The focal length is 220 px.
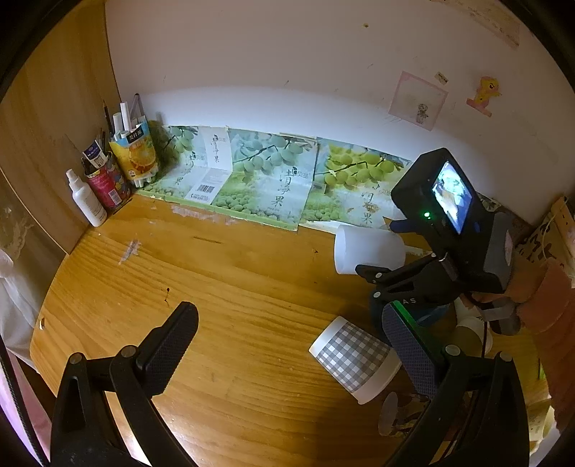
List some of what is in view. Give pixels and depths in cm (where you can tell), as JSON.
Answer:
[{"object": "paper cup", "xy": [470, 331]}, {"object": "spray bottle", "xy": [86, 201]}, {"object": "grey checked cup", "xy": [354, 355], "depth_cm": 17.6}]

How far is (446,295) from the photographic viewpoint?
133 millimetres

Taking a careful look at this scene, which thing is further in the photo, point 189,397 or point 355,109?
point 355,109

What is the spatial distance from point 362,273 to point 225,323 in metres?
0.172

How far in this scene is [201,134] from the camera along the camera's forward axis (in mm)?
348

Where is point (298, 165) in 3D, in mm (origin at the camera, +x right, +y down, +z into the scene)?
(18, -127, 360)

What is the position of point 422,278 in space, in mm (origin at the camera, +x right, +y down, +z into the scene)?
(113, 32, 157)

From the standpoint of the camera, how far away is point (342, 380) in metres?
0.177

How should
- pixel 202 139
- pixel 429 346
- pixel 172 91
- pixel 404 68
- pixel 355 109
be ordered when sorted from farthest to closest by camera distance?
pixel 202 139, pixel 172 91, pixel 355 109, pixel 404 68, pixel 429 346

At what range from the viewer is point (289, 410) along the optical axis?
0.189 metres

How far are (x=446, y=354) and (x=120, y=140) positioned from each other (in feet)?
1.536

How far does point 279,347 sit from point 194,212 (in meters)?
0.250

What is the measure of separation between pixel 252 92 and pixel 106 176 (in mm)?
296

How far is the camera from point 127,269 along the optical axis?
27.3cm

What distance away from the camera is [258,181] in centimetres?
38.8

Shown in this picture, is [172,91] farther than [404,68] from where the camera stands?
Yes

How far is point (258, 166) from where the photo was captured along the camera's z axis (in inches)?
15.06

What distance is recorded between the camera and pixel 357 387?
0.537 ft
